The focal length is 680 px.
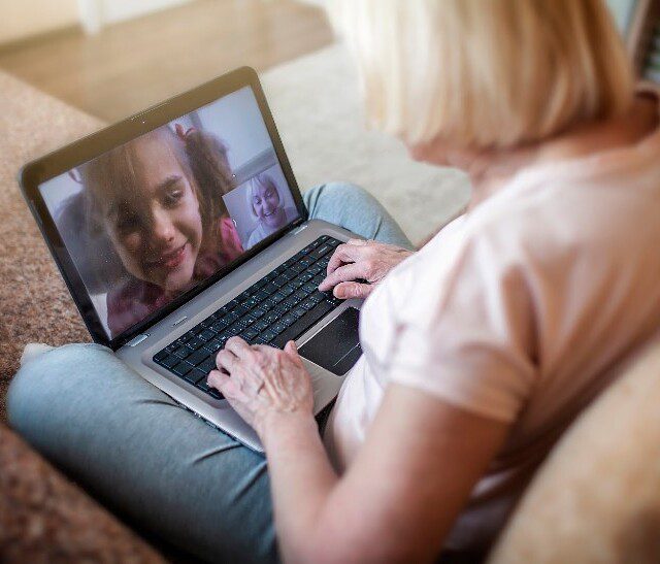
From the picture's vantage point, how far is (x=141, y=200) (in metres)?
1.02

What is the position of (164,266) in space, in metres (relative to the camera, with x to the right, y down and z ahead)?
(-0.26, -0.02, 1.06)

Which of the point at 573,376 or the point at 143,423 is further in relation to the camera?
the point at 143,423

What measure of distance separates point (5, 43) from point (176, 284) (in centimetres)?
262

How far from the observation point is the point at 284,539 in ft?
2.23

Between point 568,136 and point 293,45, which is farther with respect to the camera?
point 293,45

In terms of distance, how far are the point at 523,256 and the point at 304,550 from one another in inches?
13.4

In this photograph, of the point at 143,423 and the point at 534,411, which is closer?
the point at 534,411

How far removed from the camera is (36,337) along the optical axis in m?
1.38

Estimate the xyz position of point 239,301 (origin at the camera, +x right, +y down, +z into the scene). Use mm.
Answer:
(-145, 31, 1097)

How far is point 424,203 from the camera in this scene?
2.08 meters

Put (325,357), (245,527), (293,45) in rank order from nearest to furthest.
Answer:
(245,527) → (325,357) → (293,45)

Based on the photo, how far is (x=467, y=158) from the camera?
2.26 feet

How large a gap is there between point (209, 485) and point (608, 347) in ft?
1.57

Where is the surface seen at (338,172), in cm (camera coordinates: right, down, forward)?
(3, -36, 222)

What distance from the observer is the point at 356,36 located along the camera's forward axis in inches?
25.0

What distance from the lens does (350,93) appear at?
2.70 m

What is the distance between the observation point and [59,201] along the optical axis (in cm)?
92

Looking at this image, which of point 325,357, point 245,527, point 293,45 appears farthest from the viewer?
point 293,45

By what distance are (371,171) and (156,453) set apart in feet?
5.09

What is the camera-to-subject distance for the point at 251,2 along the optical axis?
3695mm

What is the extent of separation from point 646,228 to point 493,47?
20cm

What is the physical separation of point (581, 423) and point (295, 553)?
294mm
